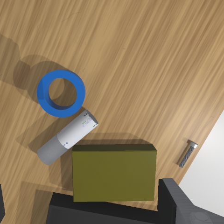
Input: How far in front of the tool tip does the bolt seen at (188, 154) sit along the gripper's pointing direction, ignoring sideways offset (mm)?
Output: 122 millimeters.
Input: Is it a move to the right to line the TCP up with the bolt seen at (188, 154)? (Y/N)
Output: Y.
